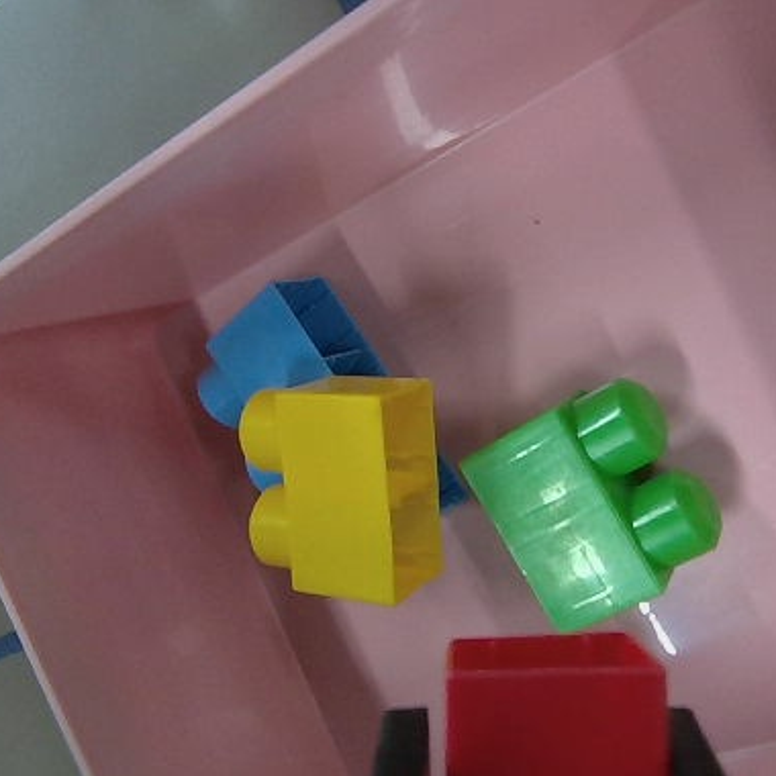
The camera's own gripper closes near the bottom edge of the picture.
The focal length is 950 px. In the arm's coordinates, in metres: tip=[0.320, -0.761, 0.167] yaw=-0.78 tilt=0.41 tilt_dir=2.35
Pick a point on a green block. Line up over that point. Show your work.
Green block: at (599, 529)
Going straight down, the gripper lands at: (535, 764)
Error right in the picture ≈ -0.025 m, ignoring height (the point only appears right of the landing spot because of the viewpoint)
Error up in the picture ≈ 0.011 m
Picture right, in the arm's axes = (cos(yaw), sin(yaw)) = (cos(-0.78), sin(-0.78)) = (0.711, -0.703)
Picture up, in the arm's axes = (-sin(yaw), cos(yaw)) = (0.703, 0.711)
Move = error right · picture right + error up · picture up = -0.025 · (0.711, -0.703) + 0.011 · (0.703, 0.711) = (-0.010, 0.025) m
Target = tip + move = (0.320, -0.761) + (-0.010, 0.025) = (0.310, -0.736) m
Distance to move = √((-0.010)² + 0.025²) = 0.027 m
Already lined up (within 0.02 m)? 0.027 ≥ 0.02, so no
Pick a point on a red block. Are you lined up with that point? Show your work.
Red block: at (558, 738)
Going straight down, the gripper lands at: (535, 764)
Error right in the picture ≈ 0.009 m
Error up in the picture ≈ 0.013 m
Picture right, in the arm's axes = (cos(yaw), sin(yaw)) = (cos(-0.78), sin(-0.78)) = (0.711, -0.703)
Picture up, in the arm's axes = (-sin(yaw), cos(yaw)) = (0.703, 0.711)
Move = error right · picture right + error up · picture up = 0.009 · (0.711, -0.703) + 0.013 · (0.703, 0.711) = (0.016, 0.003) m
Target = tip + move = (0.320, -0.761) + (0.016, 0.003) = (0.336, -0.758) m
Distance to move = √(0.016² + 0.003²) = 0.016 m
Lined up (within 0.02 m)? 0.016 < 0.02, so yes
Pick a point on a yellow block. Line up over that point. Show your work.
Yellow block: at (350, 523)
Going straight down, the gripper lands at: (535, 764)
Error right in the picture ≈ -0.094 m
Error up in the picture ≈ 0.015 m
Picture right, in the arm's axes = (cos(yaw), sin(yaw)) = (cos(-0.78), sin(-0.78)) = (0.711, -0.703)
Picture up, in the arm's axes = (-sin(yaw), cos(yaw)) = (0.703, 0.711)
Move = error right · picture right + error up · picture up = -0.094 · (0.711, -0.703) + 0.015 · (0.703, 0.711) = (-0.056, 0.077) m
Target = tip + move = (0.320, -0.761) + (-0.056, 0.077) = (0.264, -0.684) m
Distance to move = √((-0.056)² + 0.077²) = 0.095 m
Already lined up (within 0.02 m)? 0.095 ≥ 0.02, so no
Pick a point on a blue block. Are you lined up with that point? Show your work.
Blue block: at (295, 335)
Going straight down, the gripper lands at: (535, 764)
Error right in the picture ≈ -0.128 m
Error up in the picture ≈ 0.071 m
Picture right, in the arm's axes = (cos(yaw), sin(yaw)) = (cos(-0.78), sin(-0.78)) = (0.711, -0.703)
Picture up, in the arm's axes = (-sin(yaw), cos(yaw)) = (0.703, 0.711)
Move = error right · picture right + error up · picture up = -0.128 · (0.711, -0.703) + 0.071 · (0.703, 0.711) = (-0.041, 0.140) m
Target = tip + move = (0.320, -0.761) + (-0.041, 0.140) = (0.279, -0.621) m
Distance to move = √((-0.041)² + 0.140²) = 0.146 m
Lined up (within 0.02 m)? 0.146 ≥ 0.02, so no
